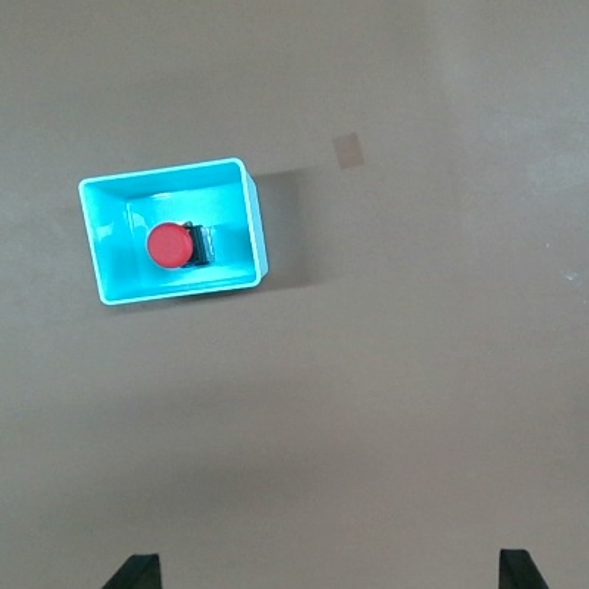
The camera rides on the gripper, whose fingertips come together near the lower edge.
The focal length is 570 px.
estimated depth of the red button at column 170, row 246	48.1 cm
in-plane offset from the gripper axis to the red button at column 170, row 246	15.9 cm left, 12.1 cm up
